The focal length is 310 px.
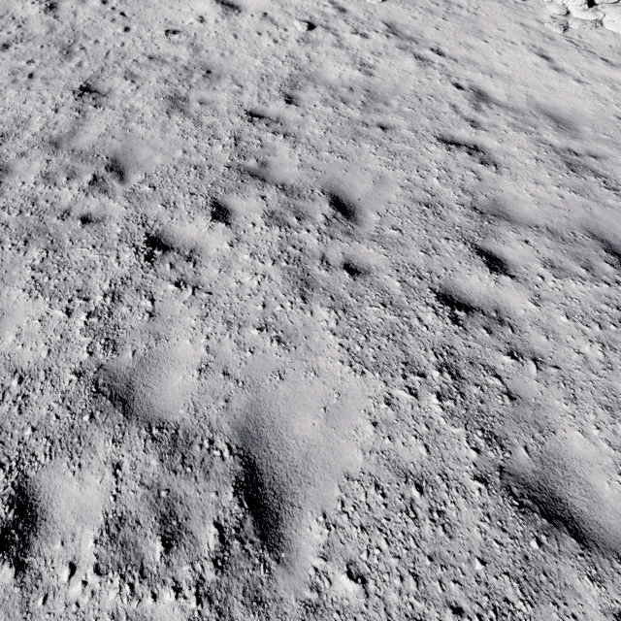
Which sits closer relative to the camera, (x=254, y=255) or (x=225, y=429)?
(x=225, y=429)

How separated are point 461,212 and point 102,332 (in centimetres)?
539

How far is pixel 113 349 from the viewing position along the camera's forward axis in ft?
11.4

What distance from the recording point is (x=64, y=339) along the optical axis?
356 centimetres

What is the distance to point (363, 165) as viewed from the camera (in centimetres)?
580

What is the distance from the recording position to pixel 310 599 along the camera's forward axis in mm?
2301

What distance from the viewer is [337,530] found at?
8.34ft

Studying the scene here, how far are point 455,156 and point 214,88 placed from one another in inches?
229

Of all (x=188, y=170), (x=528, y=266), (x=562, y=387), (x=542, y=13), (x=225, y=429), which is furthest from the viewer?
(x=542, y=13)

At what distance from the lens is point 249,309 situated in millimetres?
3820

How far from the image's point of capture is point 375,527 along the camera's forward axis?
255cm

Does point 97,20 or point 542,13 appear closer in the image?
point 97,20

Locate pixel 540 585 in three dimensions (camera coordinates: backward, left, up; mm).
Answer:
(-2359, -1751, -2090)

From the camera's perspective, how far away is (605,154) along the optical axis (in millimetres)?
6117

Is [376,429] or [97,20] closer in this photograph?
[376,429]

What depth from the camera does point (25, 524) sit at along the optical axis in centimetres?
255

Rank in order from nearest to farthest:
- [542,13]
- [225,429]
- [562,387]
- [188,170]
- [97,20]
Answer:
[225,429] < [562,387] < [188,170] < [97,20] < [542,13]

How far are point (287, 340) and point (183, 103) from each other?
6.65 meters

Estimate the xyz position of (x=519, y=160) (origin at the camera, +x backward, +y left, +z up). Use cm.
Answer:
(-595, -401, 287)

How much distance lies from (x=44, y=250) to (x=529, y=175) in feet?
26.4

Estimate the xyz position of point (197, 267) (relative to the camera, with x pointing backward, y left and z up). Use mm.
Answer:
(-4215, 1534, 586)

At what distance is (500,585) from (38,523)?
3699 mm

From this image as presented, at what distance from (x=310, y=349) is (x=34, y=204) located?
16.8 ft
